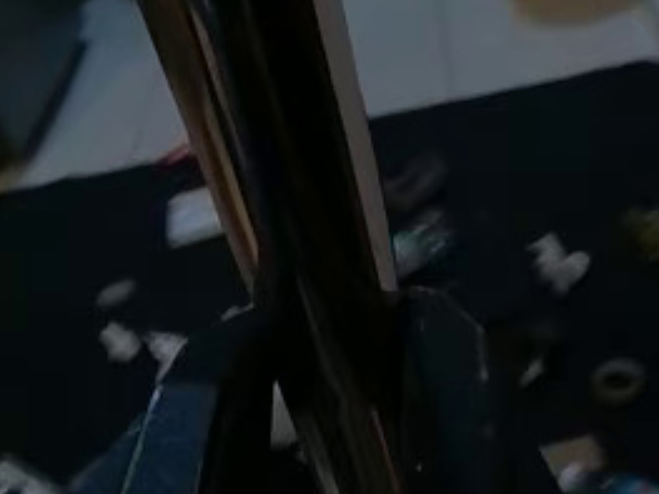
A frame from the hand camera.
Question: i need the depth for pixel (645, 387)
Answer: Close to 102.5 centimetres.

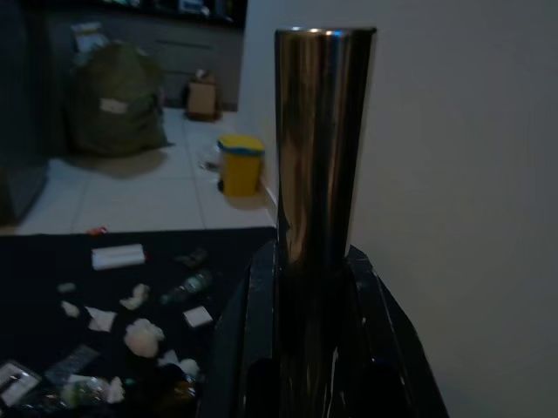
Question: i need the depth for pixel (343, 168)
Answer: Close to 6.9 centimetres.

